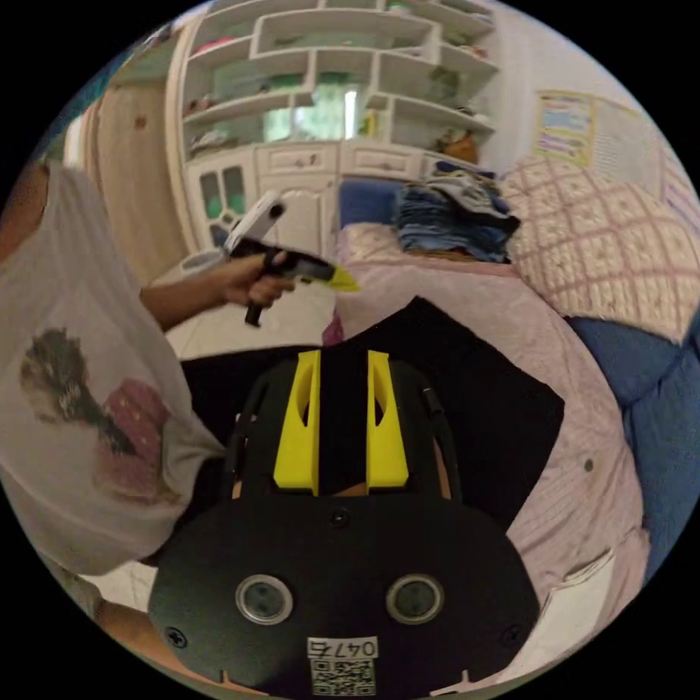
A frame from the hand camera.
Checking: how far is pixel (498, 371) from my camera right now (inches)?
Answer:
20.0
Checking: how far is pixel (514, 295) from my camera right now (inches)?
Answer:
31.9
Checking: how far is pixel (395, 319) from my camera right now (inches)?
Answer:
26.0
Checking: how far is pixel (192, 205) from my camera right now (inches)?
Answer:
65.7
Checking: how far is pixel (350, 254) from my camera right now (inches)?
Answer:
41.1
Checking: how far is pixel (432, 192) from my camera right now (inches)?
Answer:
35.1
